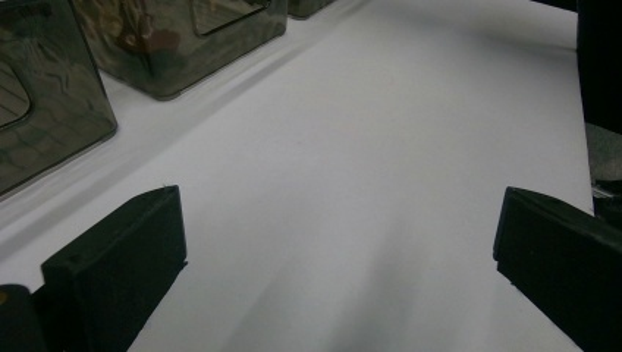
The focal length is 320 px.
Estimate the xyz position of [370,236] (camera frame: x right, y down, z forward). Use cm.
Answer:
(2.9, 3.0, 15.8)

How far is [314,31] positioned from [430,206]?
0.712 feet

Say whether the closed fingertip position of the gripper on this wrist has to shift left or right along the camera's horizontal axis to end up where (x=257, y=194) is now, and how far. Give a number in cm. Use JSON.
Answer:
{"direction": "left", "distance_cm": 3.8}

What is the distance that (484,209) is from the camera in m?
0.178

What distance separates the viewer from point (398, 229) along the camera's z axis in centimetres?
16.3

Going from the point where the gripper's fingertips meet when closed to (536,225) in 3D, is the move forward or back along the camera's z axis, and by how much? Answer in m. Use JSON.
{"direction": "back", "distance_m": 0.044}

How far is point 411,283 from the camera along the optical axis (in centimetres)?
14.3

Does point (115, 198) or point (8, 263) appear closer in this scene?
point (8, 263)

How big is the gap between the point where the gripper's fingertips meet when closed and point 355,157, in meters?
0.087

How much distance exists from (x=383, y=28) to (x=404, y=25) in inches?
1.14

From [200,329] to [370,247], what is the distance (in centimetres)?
8.2

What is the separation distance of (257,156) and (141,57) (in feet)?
0.302

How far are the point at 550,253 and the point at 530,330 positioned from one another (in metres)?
0.092

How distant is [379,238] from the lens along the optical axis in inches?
6.23

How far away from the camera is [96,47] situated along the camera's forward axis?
207 mm

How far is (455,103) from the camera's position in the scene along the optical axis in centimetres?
25.2

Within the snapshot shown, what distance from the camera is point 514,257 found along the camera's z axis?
76mm

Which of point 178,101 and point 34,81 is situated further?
point 178,101

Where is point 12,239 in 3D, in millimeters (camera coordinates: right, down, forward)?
(-130, 28, 138)

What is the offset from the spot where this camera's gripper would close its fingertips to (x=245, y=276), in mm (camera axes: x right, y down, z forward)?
(-38, 36, 24)

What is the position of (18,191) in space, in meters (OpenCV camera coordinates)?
(-0.142, 0.007, 0.153)

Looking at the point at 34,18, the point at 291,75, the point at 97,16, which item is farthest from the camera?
the point at 291,75

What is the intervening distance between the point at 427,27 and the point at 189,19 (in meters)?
0.265

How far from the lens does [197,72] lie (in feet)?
0.721

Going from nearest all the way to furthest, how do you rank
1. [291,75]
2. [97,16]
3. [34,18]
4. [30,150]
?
[34,18]
[30,150]
[97,16]
[291,75]

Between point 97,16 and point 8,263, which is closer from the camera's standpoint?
point 8,263

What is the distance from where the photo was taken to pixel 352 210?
168 millimetres
